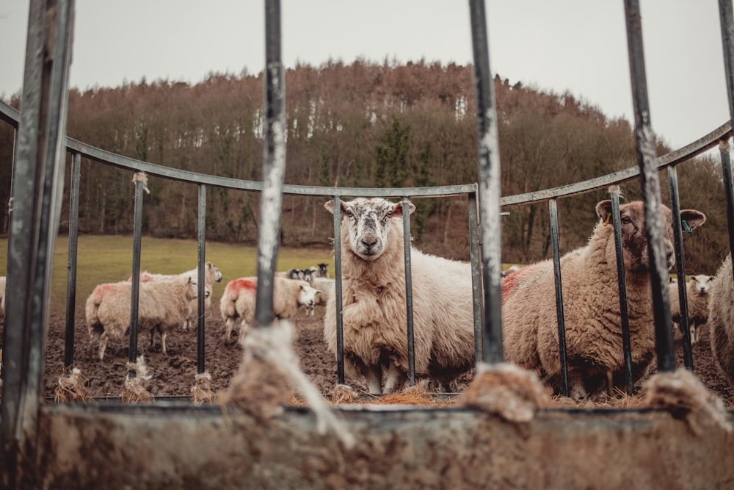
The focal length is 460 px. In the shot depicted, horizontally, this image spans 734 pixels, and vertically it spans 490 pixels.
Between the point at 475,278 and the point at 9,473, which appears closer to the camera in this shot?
the point at 9,473

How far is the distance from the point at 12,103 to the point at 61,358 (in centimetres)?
748

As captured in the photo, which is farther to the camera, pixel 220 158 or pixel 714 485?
pixel 220 158

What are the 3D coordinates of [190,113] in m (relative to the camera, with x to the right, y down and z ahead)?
(-10.96, -8.16, 28.28)

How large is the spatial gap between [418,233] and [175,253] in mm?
11339

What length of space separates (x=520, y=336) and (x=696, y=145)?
7.58 ft

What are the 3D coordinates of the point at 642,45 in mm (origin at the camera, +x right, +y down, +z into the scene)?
(580, -419, 959)

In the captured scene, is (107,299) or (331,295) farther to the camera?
(107,299)

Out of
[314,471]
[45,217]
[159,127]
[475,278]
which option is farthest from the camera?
[159,127]

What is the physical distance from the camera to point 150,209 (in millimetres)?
22922

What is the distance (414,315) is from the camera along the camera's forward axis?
4.13 m

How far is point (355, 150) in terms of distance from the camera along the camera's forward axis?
27875 millimetres

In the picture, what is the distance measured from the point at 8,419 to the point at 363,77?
42.3 metres

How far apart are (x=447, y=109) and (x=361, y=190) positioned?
1161 inches

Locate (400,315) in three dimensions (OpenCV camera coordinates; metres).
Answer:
(0.31, 0.64, 4.16)

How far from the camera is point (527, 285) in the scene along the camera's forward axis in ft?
14.7

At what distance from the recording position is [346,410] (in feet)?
2.52

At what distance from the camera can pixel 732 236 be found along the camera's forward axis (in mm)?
1688

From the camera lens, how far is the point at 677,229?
2254 millimetres

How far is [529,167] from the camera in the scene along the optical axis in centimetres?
2286

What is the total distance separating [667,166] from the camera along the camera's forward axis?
2.46 meters

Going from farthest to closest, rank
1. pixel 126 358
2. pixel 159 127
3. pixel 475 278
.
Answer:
pixel 159 127, pixel 126 358, pixel 475 278

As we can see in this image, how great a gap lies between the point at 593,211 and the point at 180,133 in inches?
899
